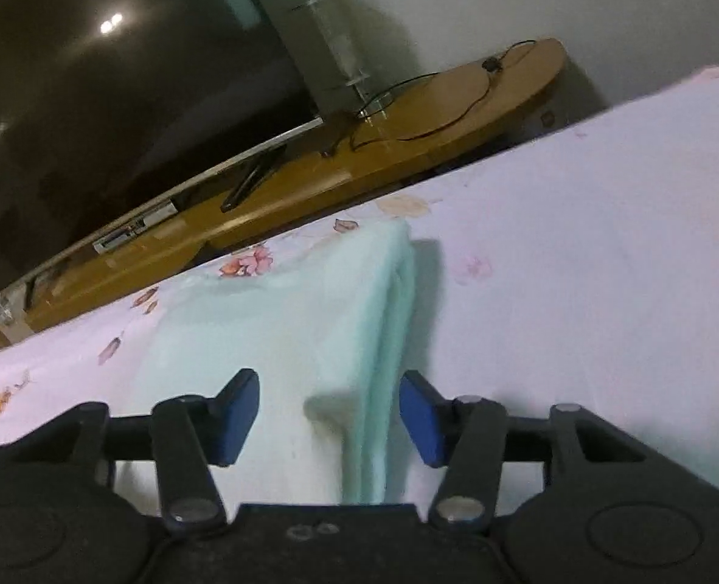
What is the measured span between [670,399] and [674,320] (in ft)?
0.144

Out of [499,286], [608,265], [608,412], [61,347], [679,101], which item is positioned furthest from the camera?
[61,347]

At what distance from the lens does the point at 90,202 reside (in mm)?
918

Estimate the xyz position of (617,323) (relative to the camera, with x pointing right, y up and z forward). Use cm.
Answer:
(12.2, -1.6, 18.9)

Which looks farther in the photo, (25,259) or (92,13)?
(25,259)

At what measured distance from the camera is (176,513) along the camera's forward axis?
0.055 m

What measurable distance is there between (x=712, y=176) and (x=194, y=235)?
31.61 inches

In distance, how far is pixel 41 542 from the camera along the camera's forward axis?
1.62 inches

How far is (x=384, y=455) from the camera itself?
0.181 meters

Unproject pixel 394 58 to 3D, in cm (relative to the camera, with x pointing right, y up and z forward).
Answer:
(8.4, 51.7, 91.4)

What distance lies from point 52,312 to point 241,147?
65.6cm

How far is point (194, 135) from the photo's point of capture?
0.816 meters

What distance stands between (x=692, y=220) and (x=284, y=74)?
2.326ft

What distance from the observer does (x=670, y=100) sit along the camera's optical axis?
312mm

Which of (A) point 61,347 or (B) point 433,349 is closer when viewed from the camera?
(B) point 433,349

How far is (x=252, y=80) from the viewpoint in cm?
74.4

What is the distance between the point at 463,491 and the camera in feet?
0.211

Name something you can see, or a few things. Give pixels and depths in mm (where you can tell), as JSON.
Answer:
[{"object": "large dark television", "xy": [98, 79], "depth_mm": 736}, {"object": "bed sheet", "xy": [615, 256], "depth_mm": 221}, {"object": "garment", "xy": [292, 323]}]
